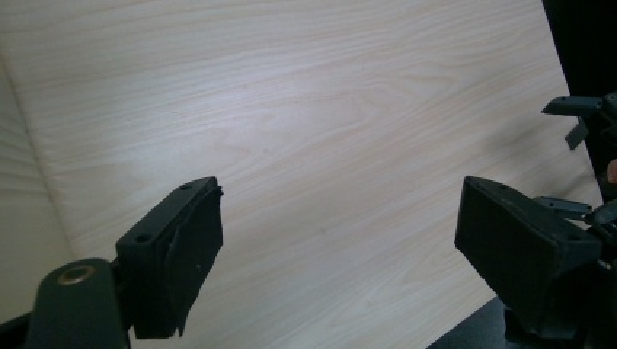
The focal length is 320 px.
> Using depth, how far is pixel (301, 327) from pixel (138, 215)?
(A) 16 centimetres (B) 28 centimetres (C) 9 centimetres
A
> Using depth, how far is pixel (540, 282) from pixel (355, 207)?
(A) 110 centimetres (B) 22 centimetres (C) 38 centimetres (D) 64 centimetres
B
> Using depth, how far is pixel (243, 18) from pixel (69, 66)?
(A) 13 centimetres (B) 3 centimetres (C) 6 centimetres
A
